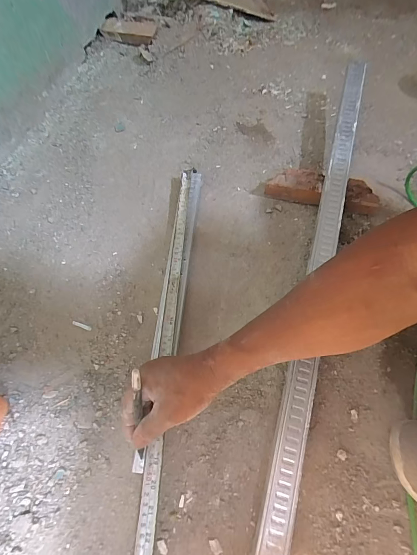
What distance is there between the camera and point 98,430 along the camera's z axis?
0.415 m

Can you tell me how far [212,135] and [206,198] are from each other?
0.186 meters

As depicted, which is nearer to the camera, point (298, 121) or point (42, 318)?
point (42, 318)

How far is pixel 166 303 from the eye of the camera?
47.3cm

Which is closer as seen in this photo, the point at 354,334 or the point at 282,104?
the point at 354,334

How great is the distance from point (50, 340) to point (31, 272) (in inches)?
5.21

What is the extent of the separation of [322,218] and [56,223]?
0.468m

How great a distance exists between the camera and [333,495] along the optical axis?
381 mm

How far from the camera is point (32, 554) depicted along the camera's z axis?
35.7 centimetres

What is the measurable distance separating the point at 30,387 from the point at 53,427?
0.231 feet

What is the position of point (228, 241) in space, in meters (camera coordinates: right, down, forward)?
(0.035, -0.063, 0.554)

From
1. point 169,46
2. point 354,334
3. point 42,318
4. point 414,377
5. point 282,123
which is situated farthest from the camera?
point 169,46

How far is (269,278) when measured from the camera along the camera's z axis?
1.705ft

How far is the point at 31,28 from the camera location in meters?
0.639

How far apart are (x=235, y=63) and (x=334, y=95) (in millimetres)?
272

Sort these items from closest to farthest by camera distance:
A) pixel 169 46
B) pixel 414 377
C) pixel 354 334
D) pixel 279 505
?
1. pixel 354 334
2. pixel 279 505
3. pixel 414 377
4. pixel 169 46

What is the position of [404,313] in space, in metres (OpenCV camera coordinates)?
(0.170, 0.032, 0.273)

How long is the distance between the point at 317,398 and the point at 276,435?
0.288 feet

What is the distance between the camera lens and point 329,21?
0.908m

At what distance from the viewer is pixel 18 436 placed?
409 mm

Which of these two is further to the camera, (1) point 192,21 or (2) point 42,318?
(1) point 192,21

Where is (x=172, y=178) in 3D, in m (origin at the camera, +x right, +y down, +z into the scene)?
(-0.074, -0.201, 0.637)

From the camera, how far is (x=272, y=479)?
36.2cm
